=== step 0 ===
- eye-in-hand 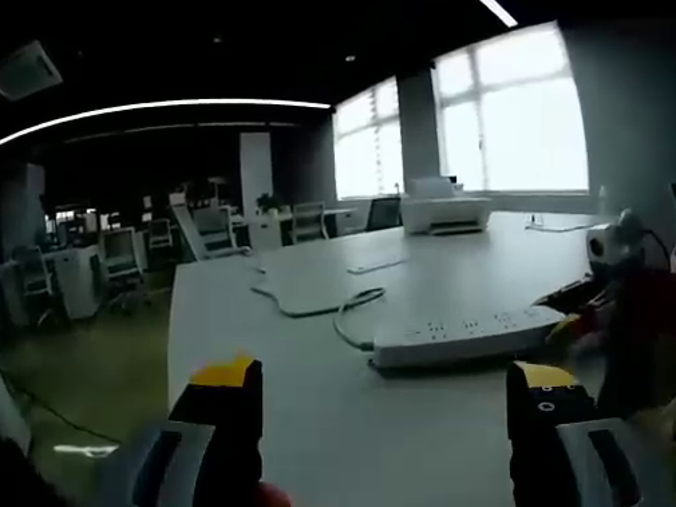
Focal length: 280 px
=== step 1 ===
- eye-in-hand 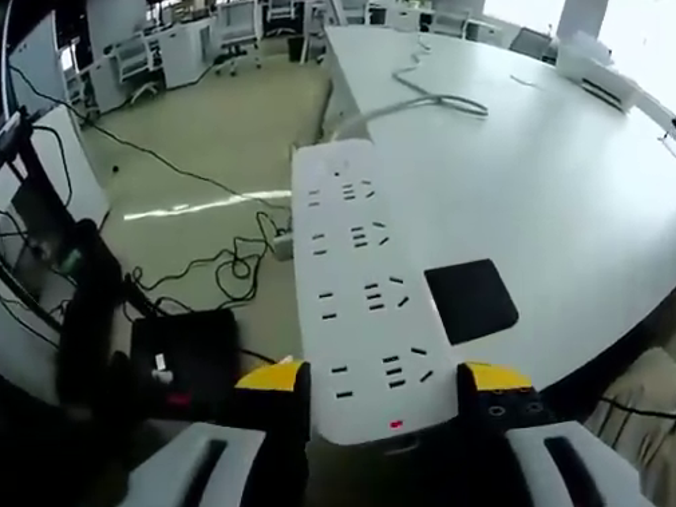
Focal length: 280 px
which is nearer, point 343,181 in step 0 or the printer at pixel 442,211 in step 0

the printer at pixel 442,211 in step 0

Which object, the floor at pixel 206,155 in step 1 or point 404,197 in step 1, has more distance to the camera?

the floor at pixel 206,155 in step 1

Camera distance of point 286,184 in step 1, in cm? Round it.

137 centimeters

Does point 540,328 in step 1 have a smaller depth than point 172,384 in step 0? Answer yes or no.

yes

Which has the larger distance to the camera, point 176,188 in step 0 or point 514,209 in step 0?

point 176,188 in step 0

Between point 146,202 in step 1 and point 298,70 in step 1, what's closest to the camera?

point 146,202 in step 1

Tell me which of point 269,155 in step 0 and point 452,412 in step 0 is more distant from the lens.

point 269,155 in step 0

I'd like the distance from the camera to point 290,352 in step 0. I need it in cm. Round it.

36 centimeters

